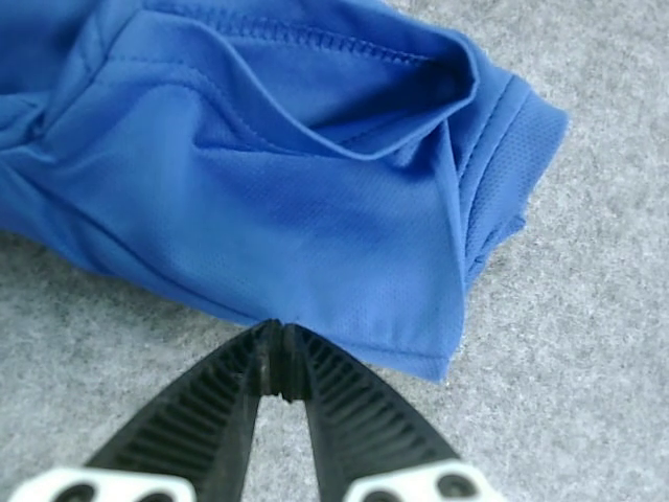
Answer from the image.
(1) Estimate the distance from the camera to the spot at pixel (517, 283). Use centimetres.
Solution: 17.5 cm.
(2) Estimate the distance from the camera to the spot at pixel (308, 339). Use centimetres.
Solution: 11.8 cm.
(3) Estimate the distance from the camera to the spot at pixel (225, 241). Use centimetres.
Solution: 13.3 cm.
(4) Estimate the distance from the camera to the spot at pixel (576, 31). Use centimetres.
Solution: 19.1 cm.
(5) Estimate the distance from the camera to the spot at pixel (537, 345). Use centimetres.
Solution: 17.5 cm.
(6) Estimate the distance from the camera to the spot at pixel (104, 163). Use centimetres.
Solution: 12.6 cm.
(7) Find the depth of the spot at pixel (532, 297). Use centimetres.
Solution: 17.6 cm.
